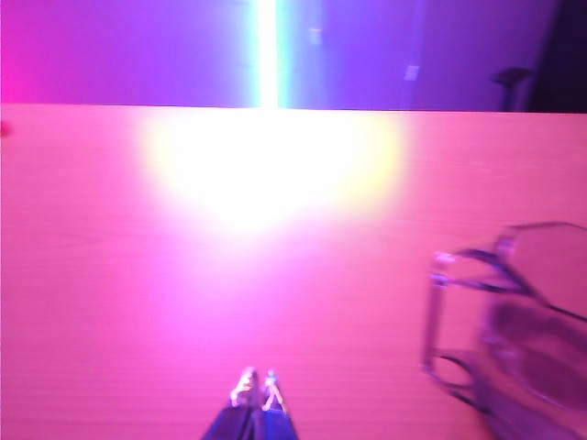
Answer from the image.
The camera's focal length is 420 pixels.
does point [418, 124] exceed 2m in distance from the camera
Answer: No.
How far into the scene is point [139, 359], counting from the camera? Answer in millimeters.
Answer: 265mm.
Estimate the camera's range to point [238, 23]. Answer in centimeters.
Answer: 166.2cm.
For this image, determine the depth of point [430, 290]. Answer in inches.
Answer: 12.8in.
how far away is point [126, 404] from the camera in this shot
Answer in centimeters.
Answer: 23.9cm.
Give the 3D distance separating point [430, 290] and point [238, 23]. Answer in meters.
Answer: 1.617m.
